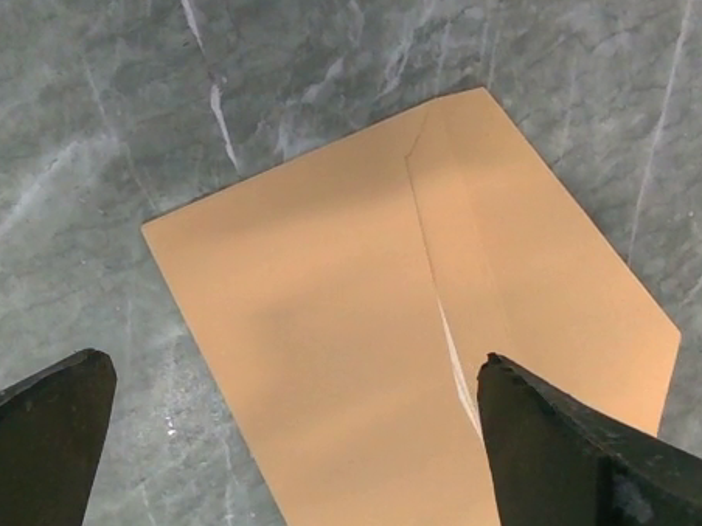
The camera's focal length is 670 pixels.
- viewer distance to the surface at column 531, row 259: 10.0 in
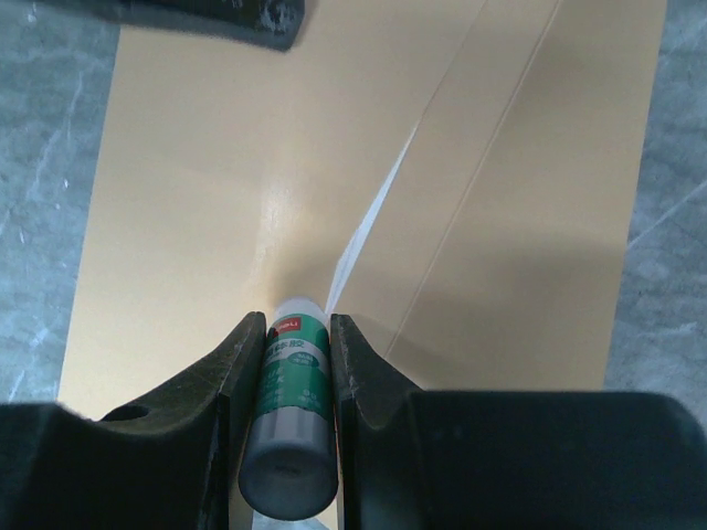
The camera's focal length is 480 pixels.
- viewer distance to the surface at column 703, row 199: 5.9 in
